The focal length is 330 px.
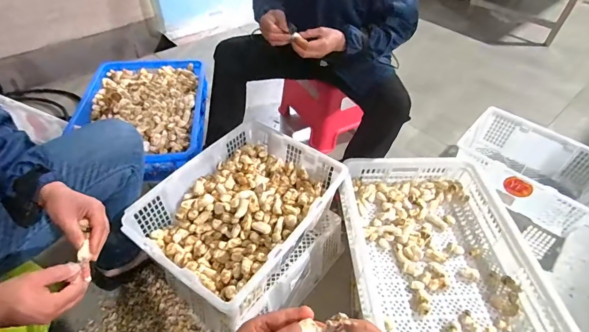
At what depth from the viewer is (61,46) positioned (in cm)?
192.2

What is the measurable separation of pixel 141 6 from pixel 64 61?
57.7cm

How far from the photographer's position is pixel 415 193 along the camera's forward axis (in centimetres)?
103.4

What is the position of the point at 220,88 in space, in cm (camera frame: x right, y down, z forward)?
(-24.9, -26.0, 112.2)

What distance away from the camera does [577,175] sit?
1371 millimetres

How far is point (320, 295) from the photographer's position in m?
1.012

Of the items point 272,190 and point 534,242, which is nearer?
point 272,190

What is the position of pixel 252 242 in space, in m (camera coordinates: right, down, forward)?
(-0.102, 0.186, 0.796)

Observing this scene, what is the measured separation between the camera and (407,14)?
93.7 cm

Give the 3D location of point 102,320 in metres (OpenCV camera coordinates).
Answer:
(-0.535, 0.430, 0.897)

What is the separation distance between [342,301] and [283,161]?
45.7cm

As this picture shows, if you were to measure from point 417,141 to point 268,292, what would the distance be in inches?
38.91

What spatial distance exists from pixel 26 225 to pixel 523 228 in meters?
1.484

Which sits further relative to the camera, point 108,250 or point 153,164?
point 153,164

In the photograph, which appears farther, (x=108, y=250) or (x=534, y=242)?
(x=534, y=242)

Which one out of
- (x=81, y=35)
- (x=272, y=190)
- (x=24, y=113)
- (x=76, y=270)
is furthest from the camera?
(x=81, y=35)

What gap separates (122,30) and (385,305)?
218.5 centimetres

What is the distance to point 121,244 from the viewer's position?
933mm

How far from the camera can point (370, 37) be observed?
92.5 cm

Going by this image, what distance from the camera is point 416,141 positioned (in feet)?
4.822

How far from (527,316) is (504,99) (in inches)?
52.12

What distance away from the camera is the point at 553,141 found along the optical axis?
4.477 ft

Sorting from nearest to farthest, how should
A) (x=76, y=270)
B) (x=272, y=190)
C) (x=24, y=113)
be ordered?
(x=76, y=270) < (x=272, y=190) < (x=24, y=113)
